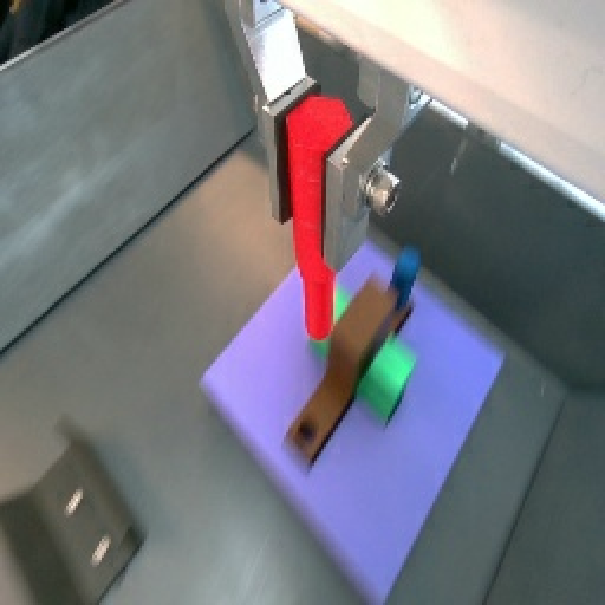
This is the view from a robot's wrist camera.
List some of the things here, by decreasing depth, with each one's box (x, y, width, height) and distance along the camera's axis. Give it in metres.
black metal bracket: [0, 423, 142, 182], 0.365 m
blue peg: [390, 246, 31, 64], 0.361 m
purple board: [201, 243, 302, 360], 0.338 m
brown bracket: [286, 279, 125, 184], 0.324 m

